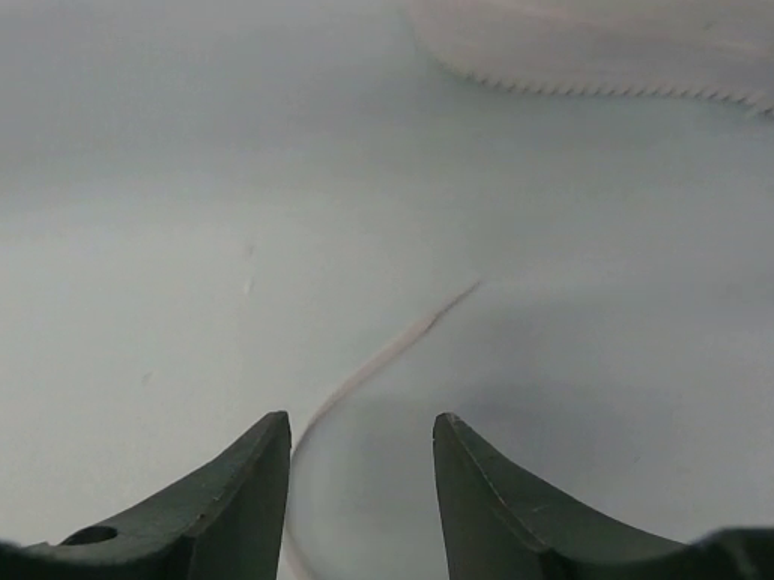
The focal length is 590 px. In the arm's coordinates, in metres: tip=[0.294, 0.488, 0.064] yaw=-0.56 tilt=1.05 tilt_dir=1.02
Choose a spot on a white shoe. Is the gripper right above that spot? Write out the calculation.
White shoe: at (759, 50)
Spot straight below the gripper: (363, 431)
Error right in the picture ≈ 0.112 m
Error up in the picture ≈ 0.103 m
Picture right, in the arm's axes = (cos(yaw), sin(yaw)) = (cos(-0.56), sin(-0.56)) = (0.847, -0.531)
Picture up, in the arm's axes = (-sin(yaw), cos(yaw)) = (0.531, 0.847)
Move = error right · picture right + error up · picture up = 0.112 · (0.847, -0.531) + 0.103 · (0.531, 0.847) = (0.150, 0.028) m
New position = tip + move = (0.294, 0.488) + (0.150, 0.028) = (0.444, 0.516) m
Length of the move = √(0.150² + 0.028²) = 0.153 m
Lined up (within 0.02 m)? 0.153 ≥ 0.02, so no
